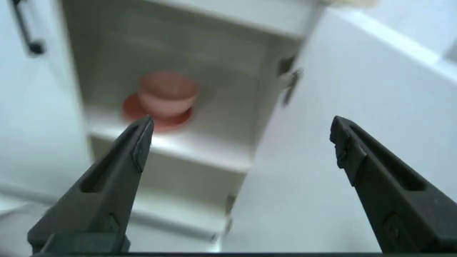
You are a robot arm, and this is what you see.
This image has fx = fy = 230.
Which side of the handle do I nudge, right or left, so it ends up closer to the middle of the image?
Left
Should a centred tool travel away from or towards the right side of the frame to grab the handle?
Away from
